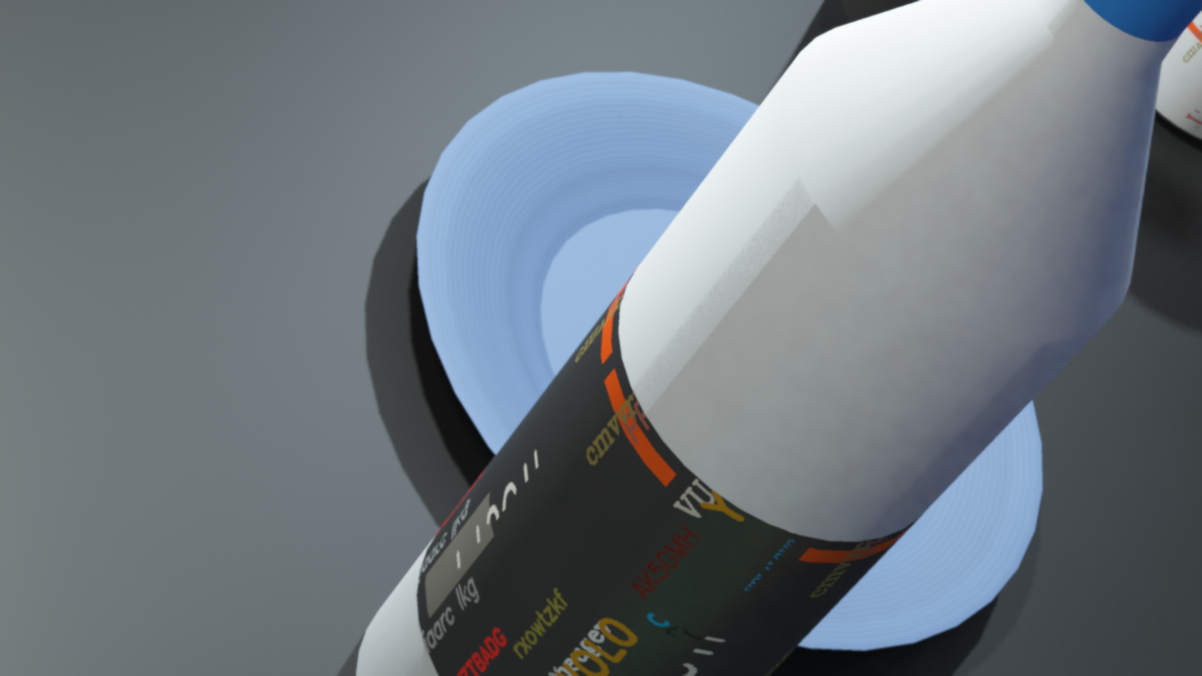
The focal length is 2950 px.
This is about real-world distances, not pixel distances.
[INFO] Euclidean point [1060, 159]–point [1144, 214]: 47.9 cm
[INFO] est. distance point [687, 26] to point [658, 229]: 10.5 cm
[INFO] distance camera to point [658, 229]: 93.5 cm
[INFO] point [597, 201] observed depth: 92.6 cm
